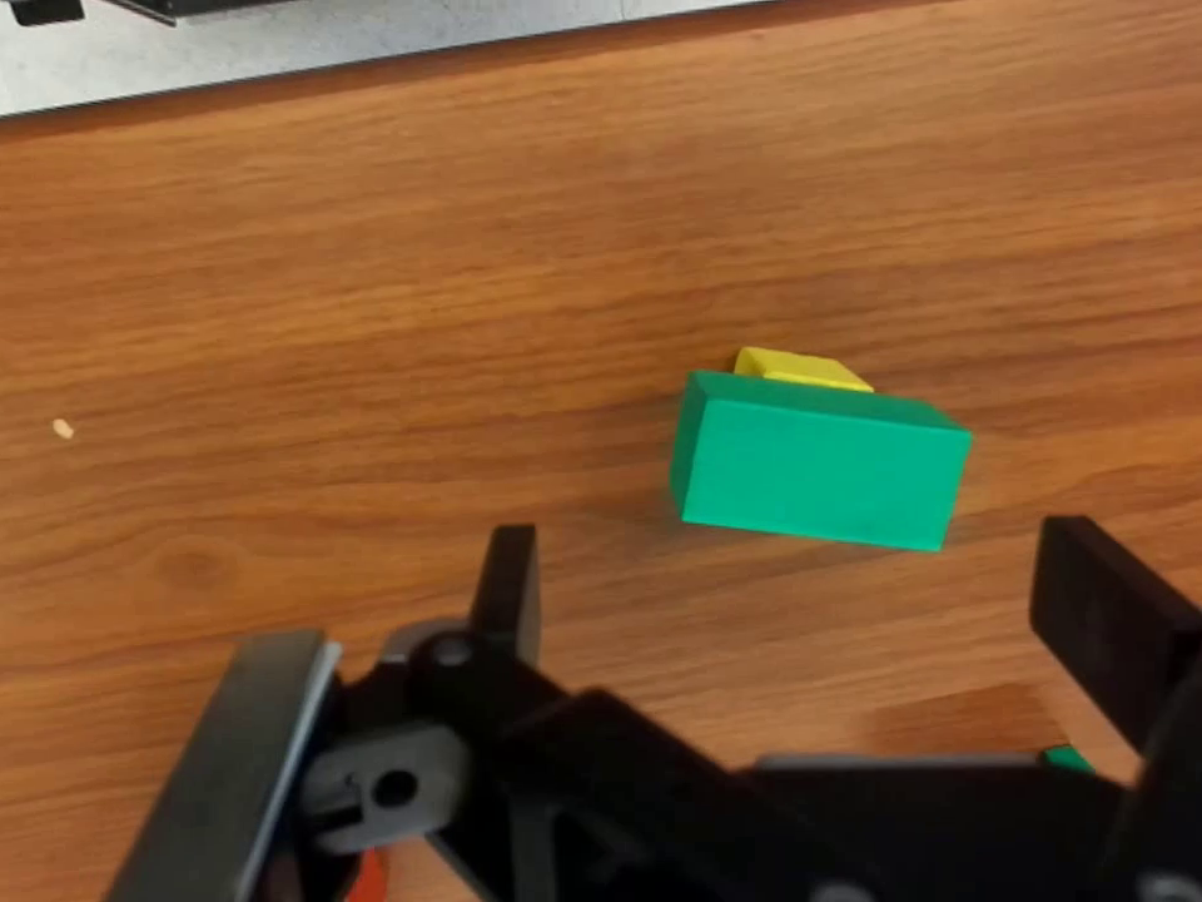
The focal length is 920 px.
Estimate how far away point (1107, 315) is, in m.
0.26
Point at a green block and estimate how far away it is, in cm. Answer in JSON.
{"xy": [823, 469], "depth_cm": 20.1}
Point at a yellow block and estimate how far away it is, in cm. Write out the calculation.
Pixel: (799, 367)
Endpoints: (735, 359), (862, 378)
Apparent size = √((862 − 735)² + (378 − 359)²) = 128 px
Physical size ≈ 3.3 cm
Depth = focal length × physical size ÷ apparent size = 920 × 3.3 ÷ 128 = 23.7 cm
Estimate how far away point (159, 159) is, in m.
0.23
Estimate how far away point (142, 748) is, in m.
0.28
